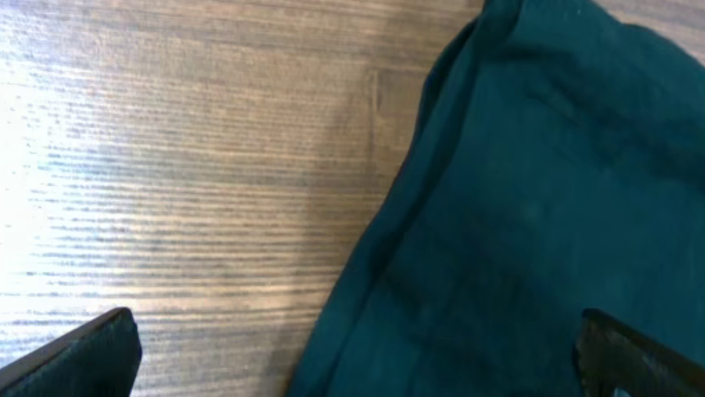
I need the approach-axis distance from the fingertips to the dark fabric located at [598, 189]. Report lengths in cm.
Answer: About 11.8 cm.
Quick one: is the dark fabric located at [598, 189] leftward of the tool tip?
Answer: No.
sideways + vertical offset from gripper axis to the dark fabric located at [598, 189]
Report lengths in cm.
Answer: 11.4 cm right, 2.9 cm down.
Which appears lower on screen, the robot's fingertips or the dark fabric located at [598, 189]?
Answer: The robot's fingertips.
